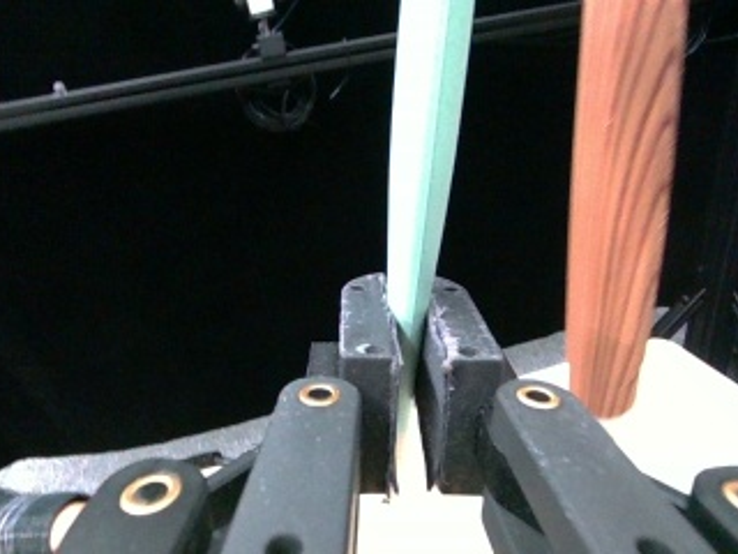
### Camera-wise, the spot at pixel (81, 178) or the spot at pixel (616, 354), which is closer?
The spot at pixel (616, 354)

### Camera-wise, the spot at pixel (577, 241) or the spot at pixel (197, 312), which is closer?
The spot at pixel (577, 241)

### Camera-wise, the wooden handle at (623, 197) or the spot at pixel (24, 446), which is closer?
The wooden handle at (623, 197)

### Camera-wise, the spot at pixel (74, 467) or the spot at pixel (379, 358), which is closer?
The spot at pixel (379, 358)

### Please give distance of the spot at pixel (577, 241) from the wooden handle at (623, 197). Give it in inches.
Roughly 0.5 inches

